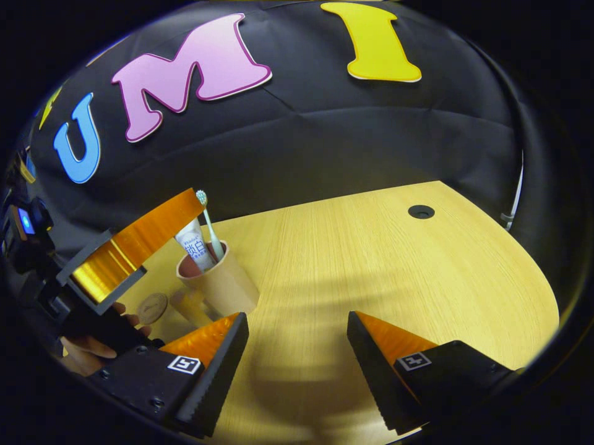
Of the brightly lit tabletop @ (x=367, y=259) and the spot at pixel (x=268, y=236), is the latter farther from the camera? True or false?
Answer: True.
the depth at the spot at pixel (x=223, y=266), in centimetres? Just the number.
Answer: 19
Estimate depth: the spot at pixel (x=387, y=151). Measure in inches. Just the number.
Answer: 15
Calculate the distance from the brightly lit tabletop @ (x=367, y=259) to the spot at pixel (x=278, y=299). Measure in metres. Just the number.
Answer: 0.13
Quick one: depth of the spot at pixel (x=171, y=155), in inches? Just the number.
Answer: 14
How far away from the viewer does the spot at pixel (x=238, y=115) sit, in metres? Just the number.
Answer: 0.32
